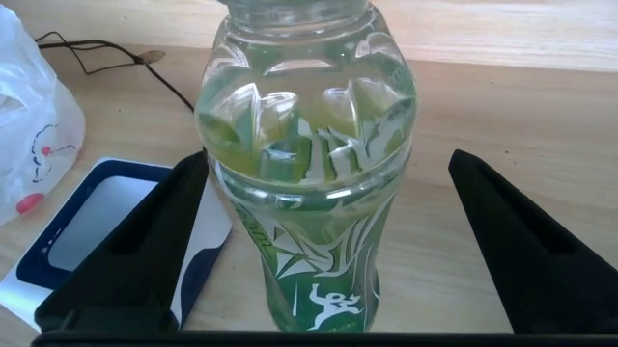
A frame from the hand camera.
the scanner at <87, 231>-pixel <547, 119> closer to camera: The scanner at <87, 231>.
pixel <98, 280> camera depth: 6.7 cm.
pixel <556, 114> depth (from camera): 33.0 cm.
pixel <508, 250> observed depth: 8.9 cm.
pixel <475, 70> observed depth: 39.7 cm.
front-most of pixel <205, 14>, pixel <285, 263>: Pixel <285, 263>.
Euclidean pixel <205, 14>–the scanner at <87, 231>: 33.5 cm.
